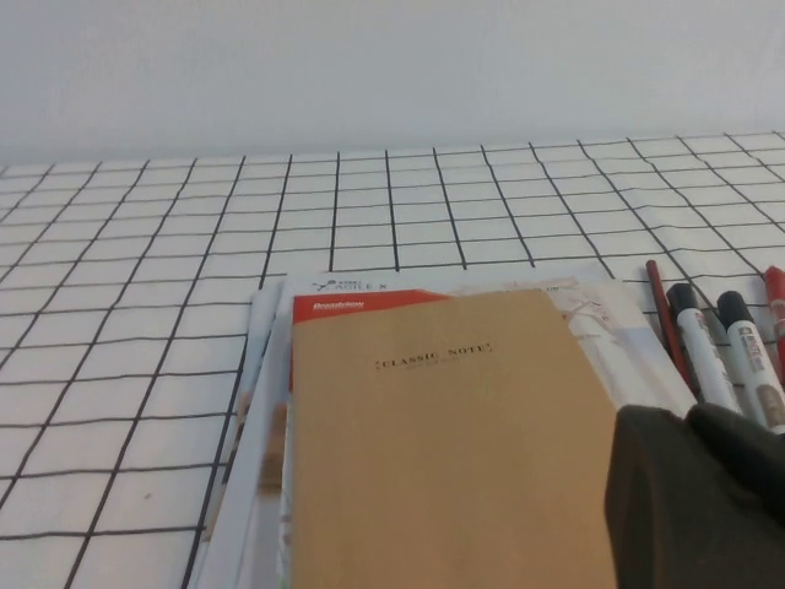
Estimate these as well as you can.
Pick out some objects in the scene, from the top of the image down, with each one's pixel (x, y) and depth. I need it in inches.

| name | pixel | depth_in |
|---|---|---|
| red pen | [774, 277] | 18.6 |
| red pen | [669, 327] | 17.1 |
| white marker | [716, 387] | 14.7 |
| white marker | [764, 393] | 14.4 |
| brown notebook | [463, 442] | 12.2 |

